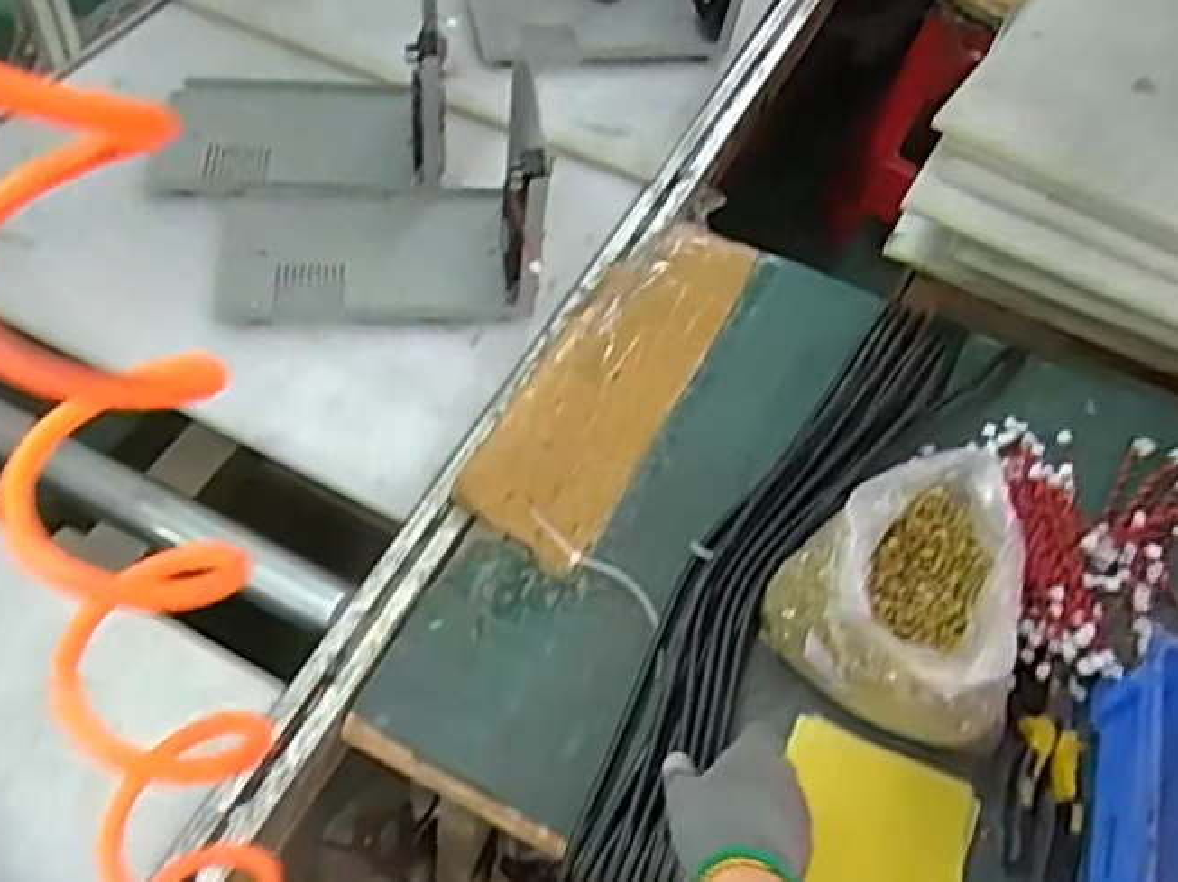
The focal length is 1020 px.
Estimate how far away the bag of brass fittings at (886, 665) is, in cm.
70.8
